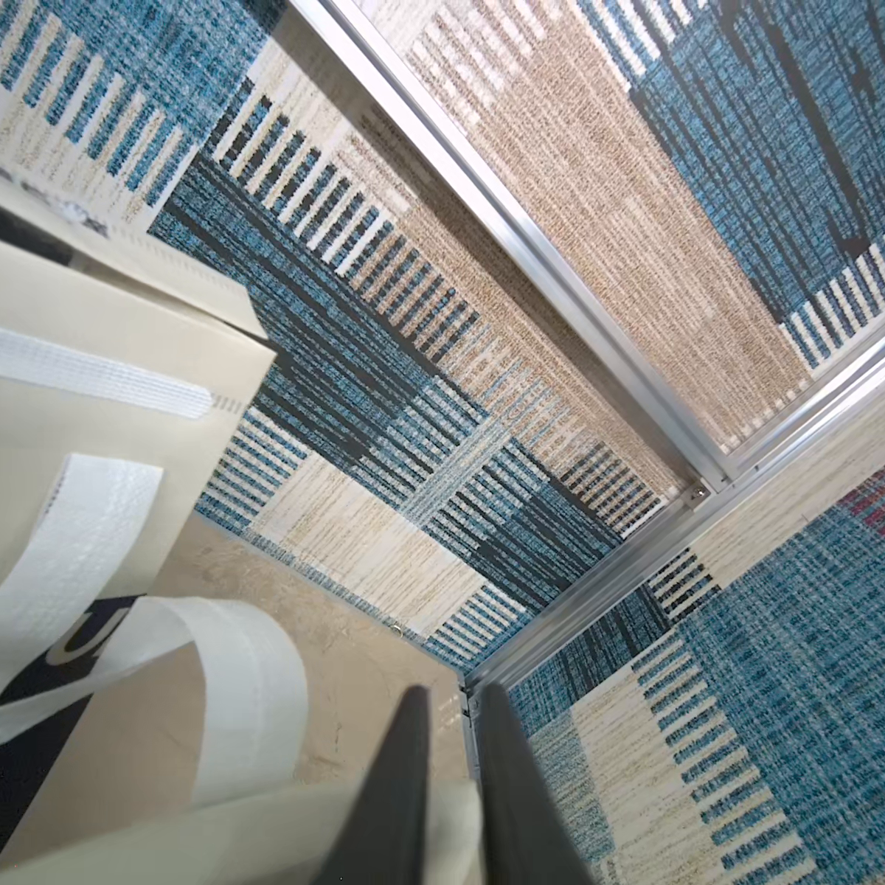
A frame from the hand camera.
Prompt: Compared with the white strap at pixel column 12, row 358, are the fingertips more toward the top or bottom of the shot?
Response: Bottom.

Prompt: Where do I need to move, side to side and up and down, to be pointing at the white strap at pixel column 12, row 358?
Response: Left 0.096 meters / up 0.054 meters.

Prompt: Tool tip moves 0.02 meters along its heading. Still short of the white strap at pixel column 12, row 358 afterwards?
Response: Yep.

